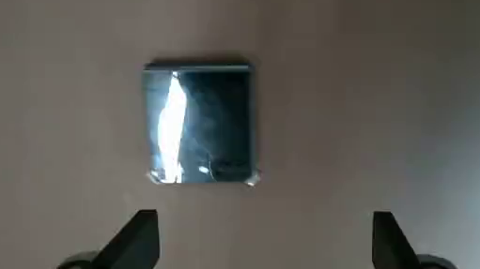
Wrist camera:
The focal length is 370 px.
From the fingertips, how far forward (along the gripper axis) is the black block at (199, 124)?
[a] 239 mm [b] 152 mm [c] 97 mm [d] 62 mm
c
You're trying to reach the black block at (199, 124). Move left or right?
[a] left [b] right
a
In the wrist camera, up or down from the end effector centerline, how far is the black block at (199, 124)?
[a] down: 20 mm [b] up: 20 mm
b
